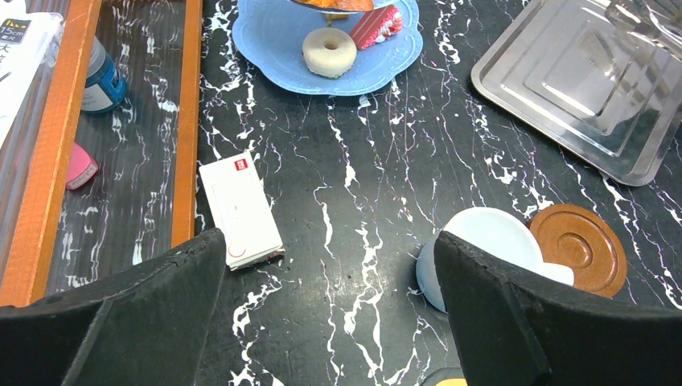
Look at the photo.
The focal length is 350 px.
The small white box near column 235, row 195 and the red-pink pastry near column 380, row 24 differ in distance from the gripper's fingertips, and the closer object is the small white box.
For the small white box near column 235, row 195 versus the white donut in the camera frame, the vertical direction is down.
